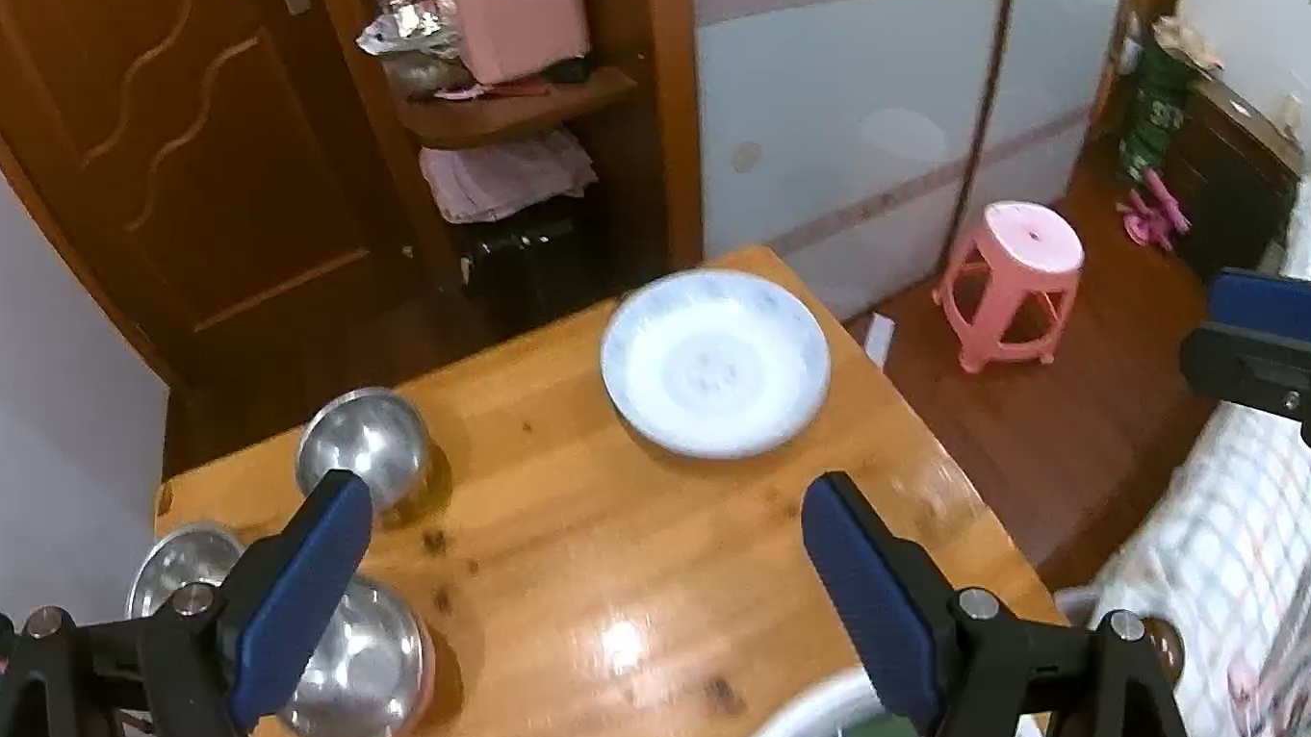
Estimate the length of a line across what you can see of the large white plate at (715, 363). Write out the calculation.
Actual span ~ 18.0 cm
Opposite edges: (601, 364), (829, 364)
Span in pixels = 829 - 601 = 228 px
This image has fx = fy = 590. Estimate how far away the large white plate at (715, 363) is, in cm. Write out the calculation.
Distance = focal length * actual span / span in pixels = 590 * 18.0 / 228 = 46.6 cm
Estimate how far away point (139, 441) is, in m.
1.15
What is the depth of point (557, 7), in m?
0.73
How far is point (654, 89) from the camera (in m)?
0.70
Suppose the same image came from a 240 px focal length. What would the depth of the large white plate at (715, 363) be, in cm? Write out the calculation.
Distance = focal length * actual span / span in pixels = 240 * 18.0 / 228 = 18.9 cm
